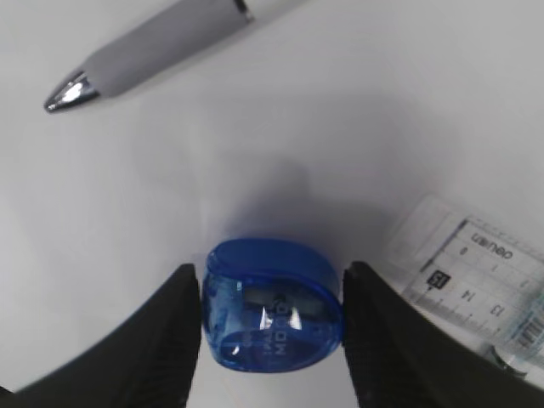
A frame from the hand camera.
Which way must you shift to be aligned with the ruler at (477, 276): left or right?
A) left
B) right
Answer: B
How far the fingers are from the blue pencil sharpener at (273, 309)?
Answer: 0.5 inches.
